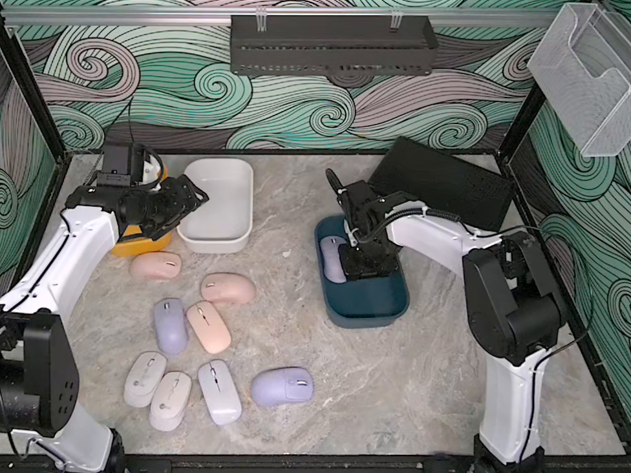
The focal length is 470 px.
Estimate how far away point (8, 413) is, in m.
0.45
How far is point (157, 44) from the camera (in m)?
1.05
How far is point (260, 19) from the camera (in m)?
0.96
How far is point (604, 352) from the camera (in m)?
0.93
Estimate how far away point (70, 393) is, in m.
0.48
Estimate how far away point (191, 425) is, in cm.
81.3
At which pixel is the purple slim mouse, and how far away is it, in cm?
(171, 326), 90.9 cm
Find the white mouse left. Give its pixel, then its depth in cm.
(148, 369), 85.2 cm
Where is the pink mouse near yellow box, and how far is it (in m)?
(145, 265), 1.001 m
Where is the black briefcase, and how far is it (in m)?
(445, 177), 1.126 m
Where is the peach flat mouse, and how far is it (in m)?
(203, 319), 0.915 m
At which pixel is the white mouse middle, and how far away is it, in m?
(169, 406), 0.808 m
